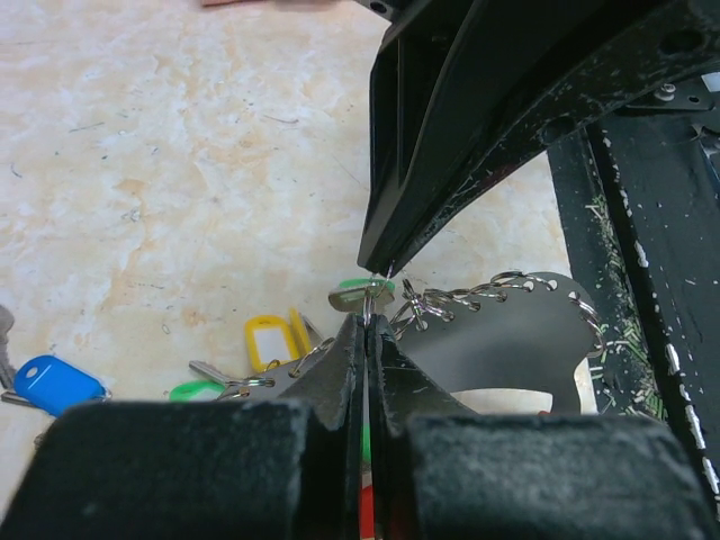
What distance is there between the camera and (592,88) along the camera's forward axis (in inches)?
4.10

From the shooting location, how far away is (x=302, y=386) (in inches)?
3.44

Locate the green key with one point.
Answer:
(358, 287)

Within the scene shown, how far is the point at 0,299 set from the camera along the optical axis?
0.242 meters

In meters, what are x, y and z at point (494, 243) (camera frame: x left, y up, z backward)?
(-0.077, 0.016, -0.262)

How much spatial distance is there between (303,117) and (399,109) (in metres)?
0.200

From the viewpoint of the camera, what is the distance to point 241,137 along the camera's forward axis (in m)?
0.312

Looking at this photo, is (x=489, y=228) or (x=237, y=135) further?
(x=237, y=135)

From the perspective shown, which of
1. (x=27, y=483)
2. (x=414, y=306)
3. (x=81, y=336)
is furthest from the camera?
(x=81, y=336)

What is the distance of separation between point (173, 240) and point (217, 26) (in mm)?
239

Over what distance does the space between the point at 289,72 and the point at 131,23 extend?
0.171m

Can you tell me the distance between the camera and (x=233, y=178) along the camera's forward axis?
29.1cm

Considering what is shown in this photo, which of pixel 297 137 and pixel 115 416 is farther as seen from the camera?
pixel 297 137

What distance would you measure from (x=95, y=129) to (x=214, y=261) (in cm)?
16.0

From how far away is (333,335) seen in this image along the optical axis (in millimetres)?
230

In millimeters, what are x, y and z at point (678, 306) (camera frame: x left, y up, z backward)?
(-171, -20, -237)

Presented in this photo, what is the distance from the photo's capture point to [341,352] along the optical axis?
10.7 centimetres

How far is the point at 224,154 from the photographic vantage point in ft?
0.995
